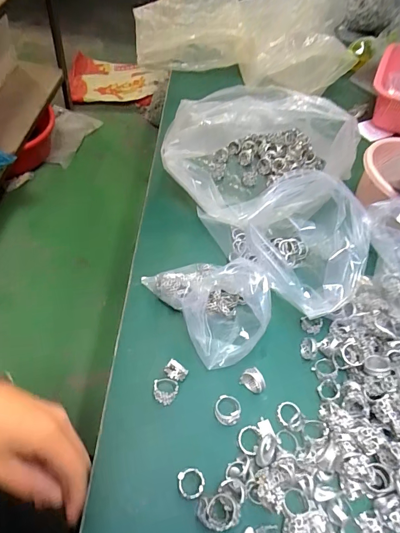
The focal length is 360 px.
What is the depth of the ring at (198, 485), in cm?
30.5
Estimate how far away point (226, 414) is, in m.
0.336
